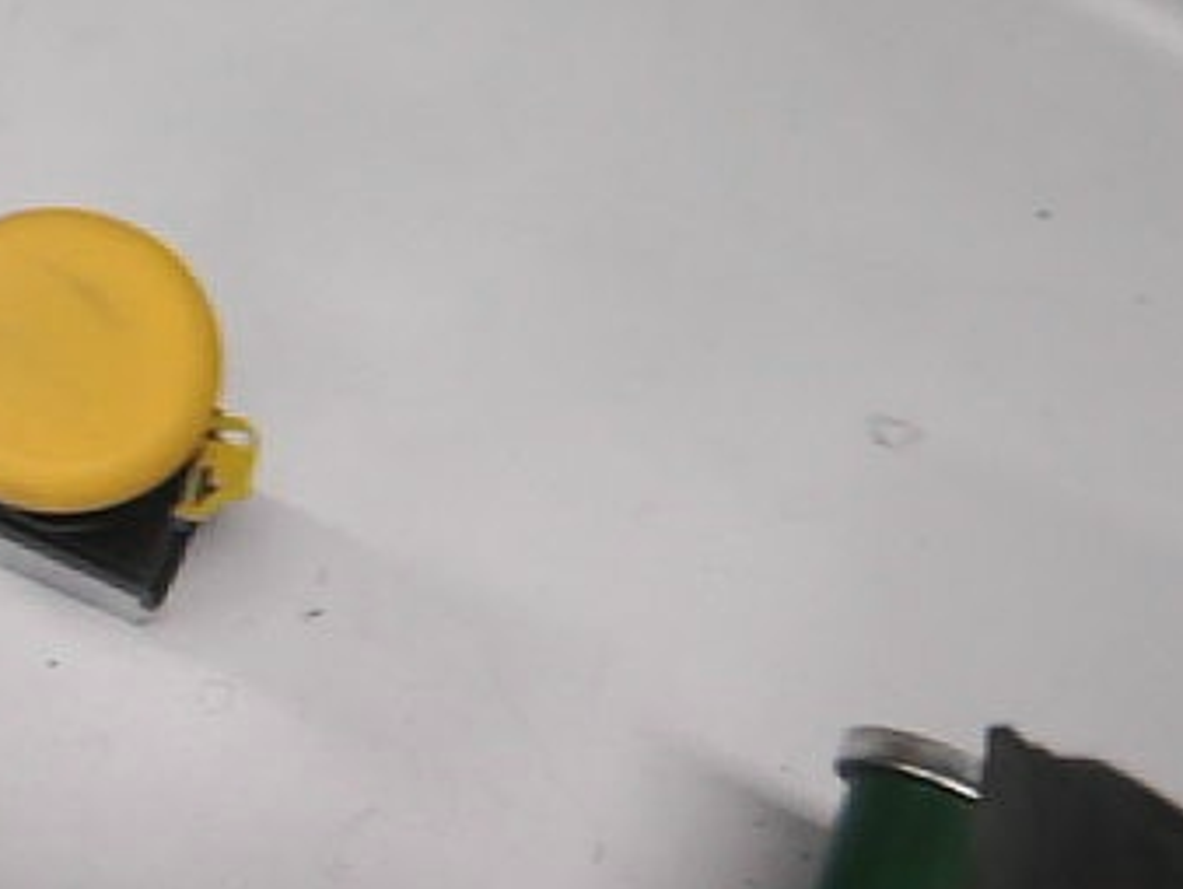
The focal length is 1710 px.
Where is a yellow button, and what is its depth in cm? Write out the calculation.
Pixel: (57, 330)
Edge pixels: (59, 211), (59, 512)
Size in pixels = 512 − 211 = 301 px
Physical size ≈ 3.7 cm
Distance from the camera = focal length × physical size / size in pixels = 1710 × 3.7 / 301 = 21.0 cm
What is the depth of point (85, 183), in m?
0.289
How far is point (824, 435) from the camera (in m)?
0.299
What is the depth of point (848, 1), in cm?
32.6
